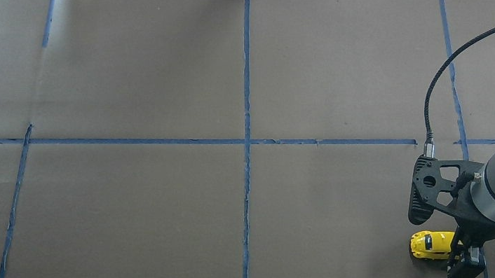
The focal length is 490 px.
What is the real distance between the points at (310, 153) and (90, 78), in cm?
44.6
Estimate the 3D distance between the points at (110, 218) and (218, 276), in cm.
21.5
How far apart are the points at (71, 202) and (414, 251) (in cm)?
59.2
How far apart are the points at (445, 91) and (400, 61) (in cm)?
10.7
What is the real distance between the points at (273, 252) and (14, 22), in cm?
70.0
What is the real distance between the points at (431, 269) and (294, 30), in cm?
53.3
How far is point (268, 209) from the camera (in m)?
0.855
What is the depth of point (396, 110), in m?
0.927
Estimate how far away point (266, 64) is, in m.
0.961
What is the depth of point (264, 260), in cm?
82.1
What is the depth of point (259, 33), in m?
0.983
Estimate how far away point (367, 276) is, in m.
0.813
